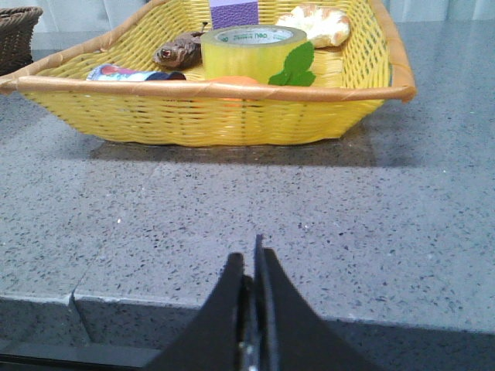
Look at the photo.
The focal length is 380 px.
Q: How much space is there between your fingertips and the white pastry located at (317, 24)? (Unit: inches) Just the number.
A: 16.8
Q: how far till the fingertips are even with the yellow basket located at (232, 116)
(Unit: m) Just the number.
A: 0.169
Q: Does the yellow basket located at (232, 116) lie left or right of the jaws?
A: left
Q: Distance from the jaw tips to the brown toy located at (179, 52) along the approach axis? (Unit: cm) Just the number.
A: 37.5
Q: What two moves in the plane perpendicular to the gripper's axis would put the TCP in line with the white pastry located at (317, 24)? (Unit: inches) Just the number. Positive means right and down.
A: 3.3, -3.2
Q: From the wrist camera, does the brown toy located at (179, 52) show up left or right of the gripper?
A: left
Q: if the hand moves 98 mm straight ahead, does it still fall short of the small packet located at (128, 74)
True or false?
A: True
